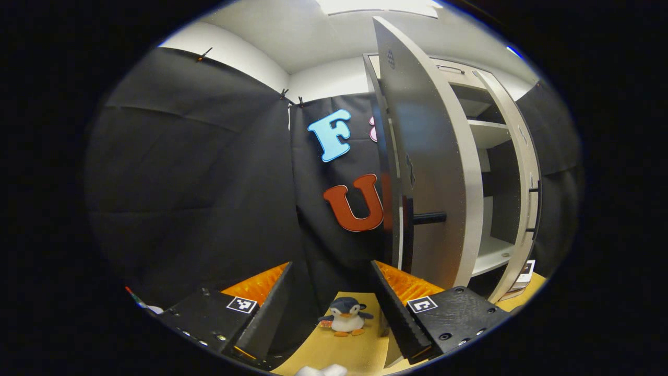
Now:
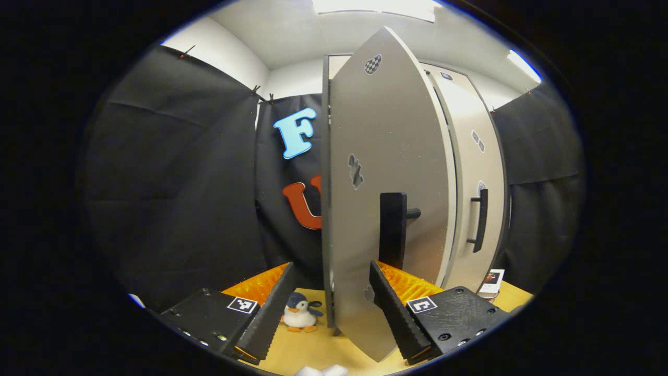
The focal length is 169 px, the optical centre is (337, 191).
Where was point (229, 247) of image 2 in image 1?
[270, 254]
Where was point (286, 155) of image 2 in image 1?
[324, 158]
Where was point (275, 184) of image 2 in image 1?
[315, 188]
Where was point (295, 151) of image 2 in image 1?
[333, 154]
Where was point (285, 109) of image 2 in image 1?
[317, 112]
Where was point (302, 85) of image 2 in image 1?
[329, 87]
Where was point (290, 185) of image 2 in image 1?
[332, 188]
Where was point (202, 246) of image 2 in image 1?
[242, 255]
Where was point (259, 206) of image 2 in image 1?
[300, 211]
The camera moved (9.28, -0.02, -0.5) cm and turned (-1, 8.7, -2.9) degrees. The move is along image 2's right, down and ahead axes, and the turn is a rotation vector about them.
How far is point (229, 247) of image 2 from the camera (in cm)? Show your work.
In image 1: (270, 254)
Lens distortion: too large to triangulate
Estimated depth ≈ 66.8 cm
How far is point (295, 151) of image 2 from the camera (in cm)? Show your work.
In image 1: (333, 154)
Lens distortion: too large to triangulate
Estimated depth ≈ 93.4 cm
